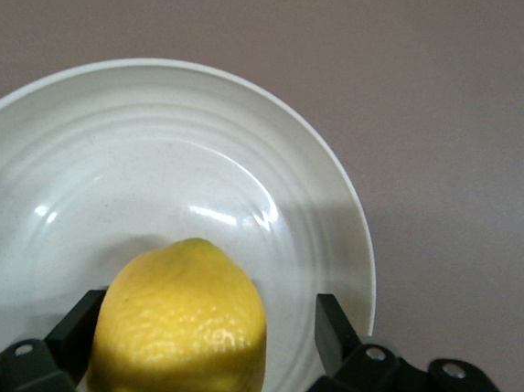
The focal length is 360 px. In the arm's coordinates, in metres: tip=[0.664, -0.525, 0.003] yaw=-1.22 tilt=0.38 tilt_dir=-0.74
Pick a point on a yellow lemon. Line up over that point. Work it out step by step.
Yellow lemon: pixel (177, 318)
Spot straight below the gripper: (211, 310)
Error right in the image ≈ -0.026 m
Error up in the image ≈ 0.014 m (measured parallel to the ground, though from here the point appears below the landing spot)
Image right, in the arm's axes = (cos(yaw), sin(yaw)) = (cos(-1.22), sin(-1.22)) = (0.344, -0.939)
Image up, in the arm's axes = (-sin(yaw), cos(yaw)) = (0.939, 0.344)
Move = error right · image right + error up · image up = -0.026 · (0.344, -0.939) + 0.014 · (0.939, 0.344) = (0.004, 0.029) m
New position = tip + move = (0.664, -0.525) + (0.004, 0.029) = (0.668, -0.496) m
Distance to move = √(0.004² + 0.029²) = 0.029 m
Lined up already (within 0.02 m)? 0.029 ≥ 0.02, so no
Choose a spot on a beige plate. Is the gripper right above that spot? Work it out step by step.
Beige plate: pixel (149, 153)
Spot straight below the gripper: (211, 310)
Error right in the image ≈ -0.029 m
Error up in the image ≈ 0.072 m
Image right, in the arm's axes = (cos(yaw), sin(yaw)) = (cos(-1.22), sin(-1.22)) = (0.344, -0.939)
Image up, in the arm's axes = (-sin(yaw), cos(yaw)) = (0.939, 0.344)
Move = error right · image right + error up · image up = -0.029 · (0.344, -0.939) + 0.072 · (0.939, 0.344) = (0.058, 0.052) m
New position = tip + move = (0.664, -0.525) + (0.058, 0.052) = (0.722, -0.473) m
Distance to move = √(0.058² + 0.052²) = 0.078 m
Lined up (within 0.02 m)? 0.078 ≥ 0.02, so no
